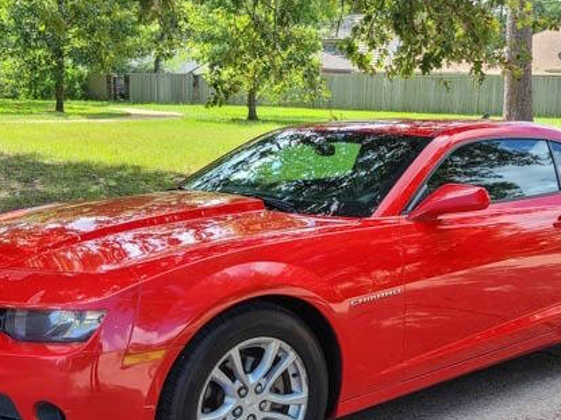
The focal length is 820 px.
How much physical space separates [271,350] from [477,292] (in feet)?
4.22

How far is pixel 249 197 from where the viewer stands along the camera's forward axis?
13.7 ft

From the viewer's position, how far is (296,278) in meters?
3.27

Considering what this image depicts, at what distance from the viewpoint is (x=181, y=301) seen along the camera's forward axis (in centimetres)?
295

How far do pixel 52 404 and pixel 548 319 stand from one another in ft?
9.17

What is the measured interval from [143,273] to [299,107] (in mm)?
47705

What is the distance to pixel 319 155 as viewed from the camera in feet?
14.5

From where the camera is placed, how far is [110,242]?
10.9 ft

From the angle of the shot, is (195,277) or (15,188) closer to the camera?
(195,277)

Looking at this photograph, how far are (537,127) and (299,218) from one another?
6.47ft

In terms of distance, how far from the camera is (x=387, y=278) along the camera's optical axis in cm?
360

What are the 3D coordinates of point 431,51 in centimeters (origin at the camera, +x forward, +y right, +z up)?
(752, 137, 143)

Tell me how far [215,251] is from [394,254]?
891mm

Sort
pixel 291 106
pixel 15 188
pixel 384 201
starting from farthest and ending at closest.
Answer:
pixel 291 106 → pixel 15 188 → pixel 384 201

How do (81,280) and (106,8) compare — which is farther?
(106,8)

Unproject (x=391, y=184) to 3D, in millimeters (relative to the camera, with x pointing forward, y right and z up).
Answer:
(3931, 532, 121)

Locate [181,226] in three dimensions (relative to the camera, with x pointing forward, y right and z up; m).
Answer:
(3.55, -0.43, -0.07)

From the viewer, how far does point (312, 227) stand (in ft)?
11.6

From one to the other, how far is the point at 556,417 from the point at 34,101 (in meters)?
50.1

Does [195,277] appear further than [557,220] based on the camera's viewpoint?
No

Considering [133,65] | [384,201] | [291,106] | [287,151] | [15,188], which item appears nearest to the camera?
[384,201]

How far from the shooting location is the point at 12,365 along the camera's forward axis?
2.86m

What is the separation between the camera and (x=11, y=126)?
24716 mm
